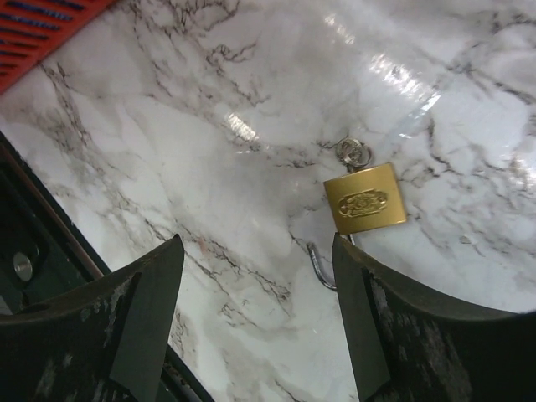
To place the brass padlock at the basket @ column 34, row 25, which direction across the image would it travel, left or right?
left
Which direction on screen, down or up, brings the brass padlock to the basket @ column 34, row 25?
up
